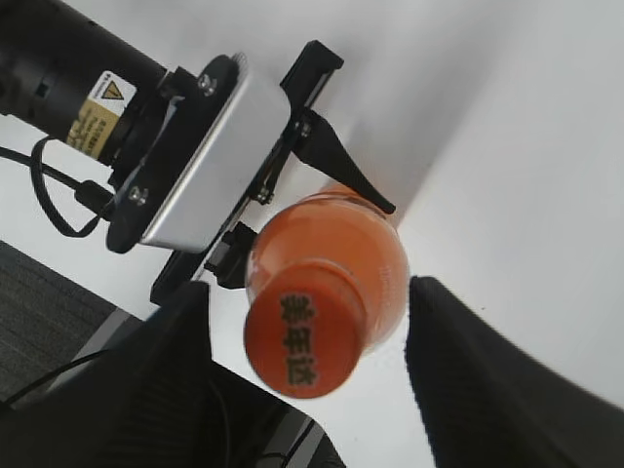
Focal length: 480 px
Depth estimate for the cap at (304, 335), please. Maybe 111 millimeters.
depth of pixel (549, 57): The camera is 321 millimeters from pixel (549, 57).
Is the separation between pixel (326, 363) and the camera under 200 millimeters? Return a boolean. True
